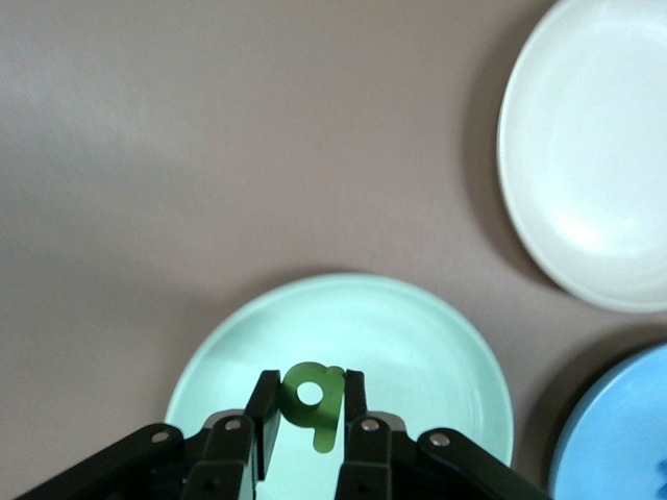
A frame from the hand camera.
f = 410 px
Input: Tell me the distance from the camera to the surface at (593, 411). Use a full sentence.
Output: The photo places the surface at (593, 411) at a depth of 10.1 inches.
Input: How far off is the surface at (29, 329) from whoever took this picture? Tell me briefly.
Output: The depth at the surface at (29, 329) is 8.8 inches.
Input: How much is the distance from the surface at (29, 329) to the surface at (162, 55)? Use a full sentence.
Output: As the crow flies, the surface at (29, 329) to the surface at (162, 55) is 6.7 inches.
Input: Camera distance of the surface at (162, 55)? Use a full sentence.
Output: Seen from the camera, the surface at (162, 55) lies at a depth of 8.7 inches.
